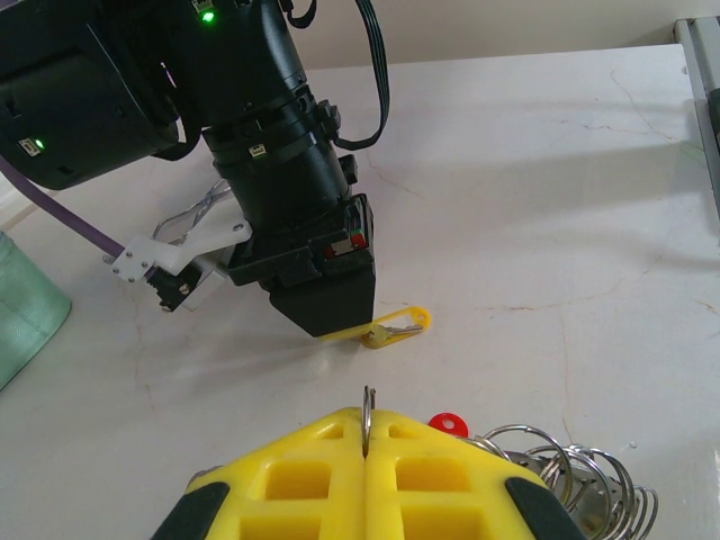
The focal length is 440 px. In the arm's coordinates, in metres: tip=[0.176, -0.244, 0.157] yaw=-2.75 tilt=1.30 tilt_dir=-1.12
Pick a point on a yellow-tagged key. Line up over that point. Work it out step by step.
Yellow-tagged key: at (393, 326)
Where the gripper would land: below the picture
Offset right in the picture ~ -0.012 m
Offset up in the picture ~ 0.148 m
Picture right, in the arm's axes = (cos(yaw), sin(yaw)) = (cos(-2.75), sin(-2.75)) = (-0.924, -0.382)
Picture up, in the arm's axes = (-sin(yaw), cos(yaw)) = (0.382, -0.924)
Move = offset right * picture right + offset up * picture up = -0.012 * (-0.924, -0.382) + 0.148 * (0.382, -0.924) = (0.068, -0.132) m
Goal = tip + move = (0.176, -0.244) + (0.068, -0.132) = (0.244, -0.376) m
Length of the move = sqrt(0.068**2 + (-0.132)**2) = 0.148 m
Lined up already (within 0.02 m)? 0.148 >= 0.02, so no
